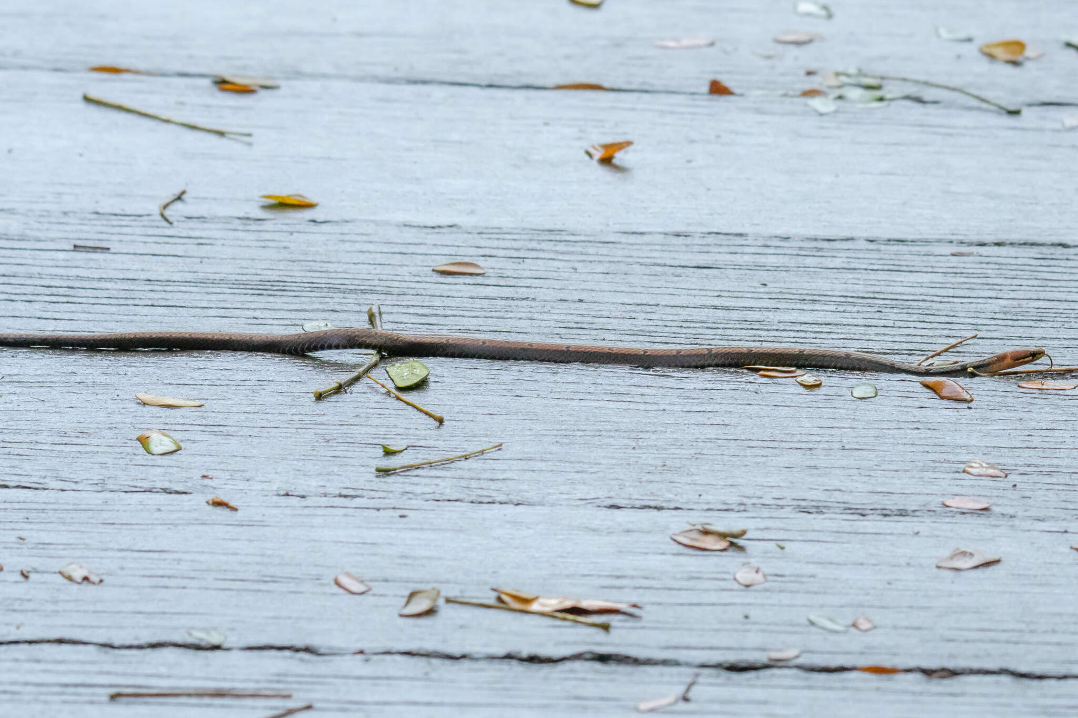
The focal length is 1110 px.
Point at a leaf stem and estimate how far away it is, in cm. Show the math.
Pixel: (533, 613)
Edges: (445, 597), (609, 626)
Apparent size = √((609 − 445)² + (626 − 597)²) = 167 px
Real size ≈ 4.8 cm
Depth = focal length × real size ÷ apparent size = 1110 × 4.8 ÷ 167 = 31.9 cm
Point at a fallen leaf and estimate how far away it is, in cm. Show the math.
Pixel: (558, 603)
Edges: (498, 597), (638, 607)
Apparent size = √((638 − 498)² + (607 − 597)²) = 140 px
Real size ≈ 4.1 cm
Depth = focal length × real size ÷ apparent size = 1110 × 4.1 ÷ 140 = 32.5 cm
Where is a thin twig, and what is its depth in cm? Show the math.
Pixel: (193, 695)
Edges: (109, 695), (290, 695)
Apparent size = 290 − 109 = 181 px
Real size ≈ 4.9 cm
Depth = focal length × real size ÷ apparent size = 1110 × 4.9 ÷ 181 = 30.0 cm
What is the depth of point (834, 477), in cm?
36.6
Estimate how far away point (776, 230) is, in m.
0.483
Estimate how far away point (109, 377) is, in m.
0.398
